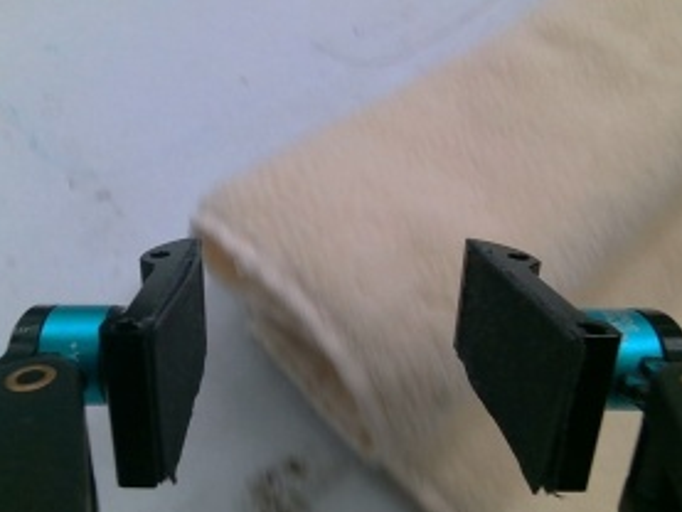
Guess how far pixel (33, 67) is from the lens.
~232 mm.
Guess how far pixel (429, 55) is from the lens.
~257 mm.
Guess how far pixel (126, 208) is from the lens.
~195 mm.
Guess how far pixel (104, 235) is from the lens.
~187 mm.
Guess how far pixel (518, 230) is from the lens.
~174 mm.
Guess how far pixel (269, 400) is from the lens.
~162 mm.
